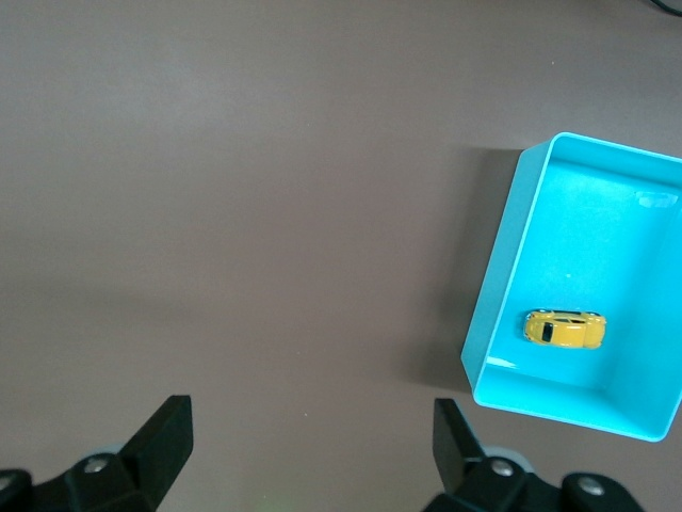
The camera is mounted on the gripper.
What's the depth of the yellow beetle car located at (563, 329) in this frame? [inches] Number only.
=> 21.0
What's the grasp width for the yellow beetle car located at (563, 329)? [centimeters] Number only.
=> 4.7
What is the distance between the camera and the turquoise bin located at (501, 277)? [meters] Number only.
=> 0.474
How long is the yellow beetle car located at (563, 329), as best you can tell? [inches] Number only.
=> 4.0
